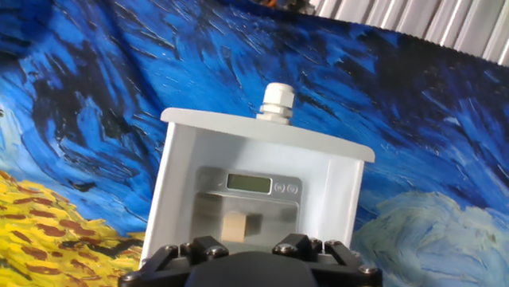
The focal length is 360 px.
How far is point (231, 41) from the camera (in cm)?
46.6
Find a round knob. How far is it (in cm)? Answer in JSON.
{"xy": [277, 101], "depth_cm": 29.6}
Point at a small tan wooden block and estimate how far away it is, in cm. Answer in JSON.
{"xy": [237, 227], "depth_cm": 33.2}
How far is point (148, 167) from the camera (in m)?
0.461
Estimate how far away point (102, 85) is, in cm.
46.1
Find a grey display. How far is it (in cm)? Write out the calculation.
Pixel: (248, 182)
Edge pixels: (228, 181), (269, 186)
Apparent size = √((269 − 228)² + (186 − 181)²) = 41 px
True size ≈ 4.1 cm
Distance from the camera = focal length × true size ÷ apparent size = 360 × 4.1 ÷ 41 = 36.0 cm
